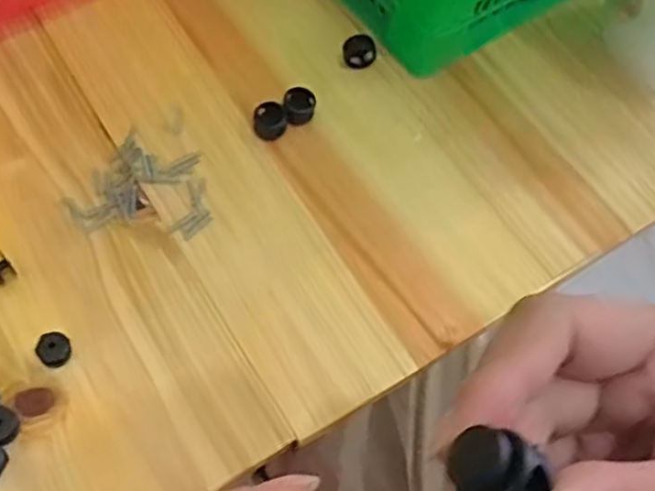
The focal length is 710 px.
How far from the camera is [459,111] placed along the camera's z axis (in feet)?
1.240

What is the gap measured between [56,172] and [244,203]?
0.297ft

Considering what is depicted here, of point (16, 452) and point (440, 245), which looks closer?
point (16, 452)

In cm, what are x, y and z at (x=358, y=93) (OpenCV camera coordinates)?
(1.6, -7.9, 37.5)

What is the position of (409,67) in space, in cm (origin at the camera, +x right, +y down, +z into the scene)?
(4.4, -9.5, 38.3)

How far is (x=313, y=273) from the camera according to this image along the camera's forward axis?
0.327m

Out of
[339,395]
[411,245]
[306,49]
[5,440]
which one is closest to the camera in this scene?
[5,440]

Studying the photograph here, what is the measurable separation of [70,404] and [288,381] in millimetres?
90

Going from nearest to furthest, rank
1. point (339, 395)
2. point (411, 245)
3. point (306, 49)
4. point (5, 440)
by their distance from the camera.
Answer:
point (5, 440), point (339, 395), point (411, 245), point (306, 49)

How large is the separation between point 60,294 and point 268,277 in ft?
0.302

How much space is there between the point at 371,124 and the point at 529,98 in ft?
0.288

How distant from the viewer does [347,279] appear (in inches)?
12.87

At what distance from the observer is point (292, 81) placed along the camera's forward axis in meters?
0.371

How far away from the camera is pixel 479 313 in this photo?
1.067ft

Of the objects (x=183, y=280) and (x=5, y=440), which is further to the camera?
(x=183, y=280)

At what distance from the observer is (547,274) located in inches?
13.33

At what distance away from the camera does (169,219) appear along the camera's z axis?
12.94 inches

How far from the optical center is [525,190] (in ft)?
1.187

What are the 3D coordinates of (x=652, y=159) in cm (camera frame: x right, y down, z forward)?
(16.6, -4.4, 37.5)

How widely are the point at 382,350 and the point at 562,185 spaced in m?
0.131

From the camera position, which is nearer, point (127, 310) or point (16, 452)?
point (16, 452)

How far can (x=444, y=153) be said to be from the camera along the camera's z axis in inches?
14.37

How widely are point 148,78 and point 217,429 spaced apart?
0.604 ft
